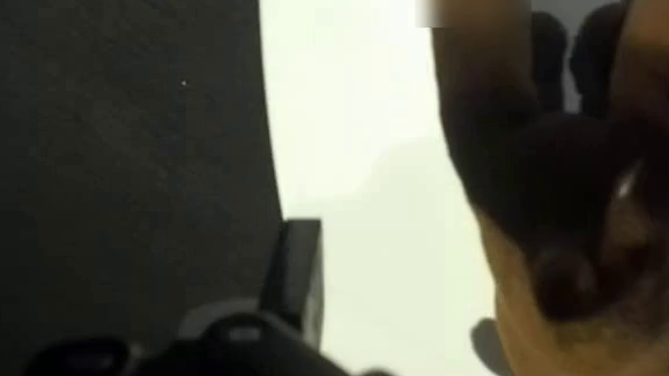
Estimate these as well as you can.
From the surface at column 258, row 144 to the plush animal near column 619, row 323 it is 109.7 cm.
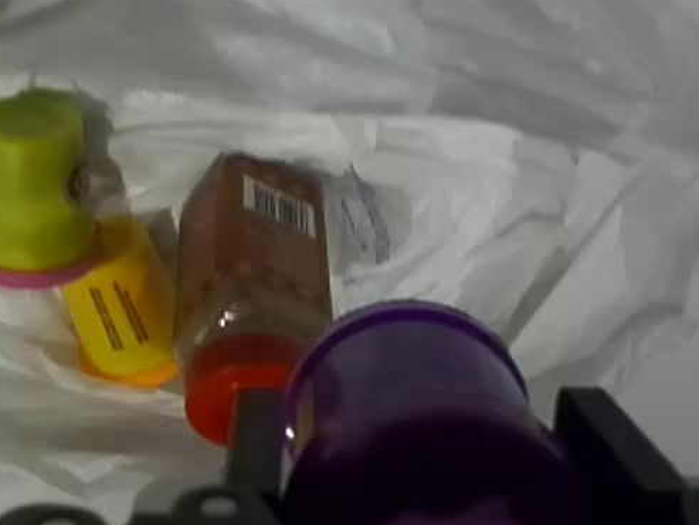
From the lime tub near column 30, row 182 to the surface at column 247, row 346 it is 9.2 cm.
